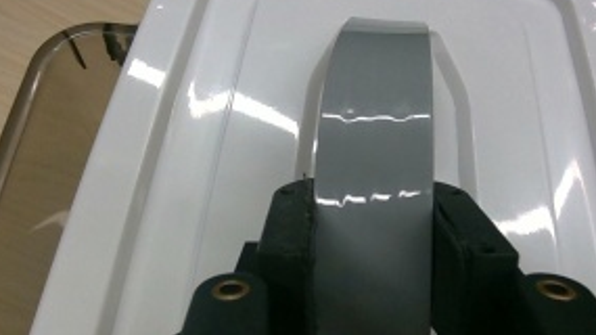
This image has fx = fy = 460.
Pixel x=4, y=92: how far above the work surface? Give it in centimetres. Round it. ~0 cm
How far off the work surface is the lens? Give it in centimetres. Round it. ~34 cm
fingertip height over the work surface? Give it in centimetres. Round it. ~24 cm
